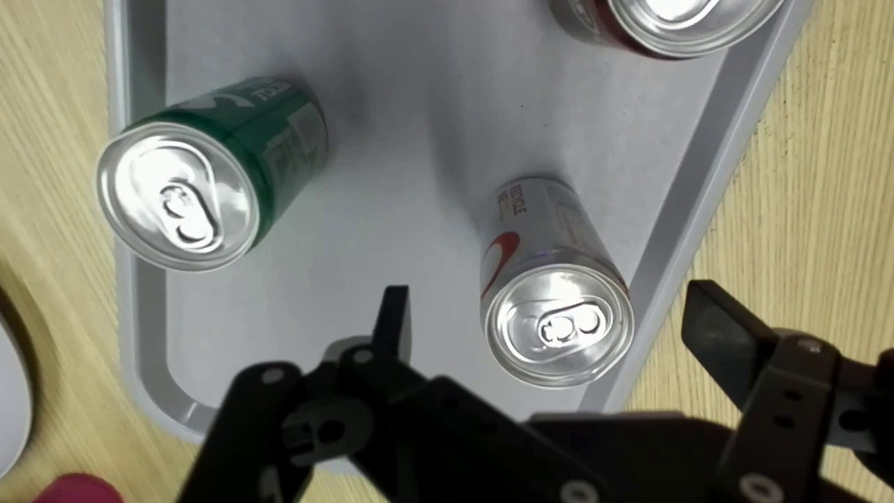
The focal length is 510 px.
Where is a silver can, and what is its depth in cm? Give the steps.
Pixel: (557, 311)
Edge pixels: (481, 316), (606, 254)
Apparent size = sqrt((606 - 481)^2 + (316 - 254)^2) = 140 px
True size ≈ 5.2 cm
Depth = focal length * true size / apparent size = 510 * 5.2 / 140 = 18.9 cm
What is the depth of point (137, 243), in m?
0.179
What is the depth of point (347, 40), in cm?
24.6
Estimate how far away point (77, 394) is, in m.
0.344
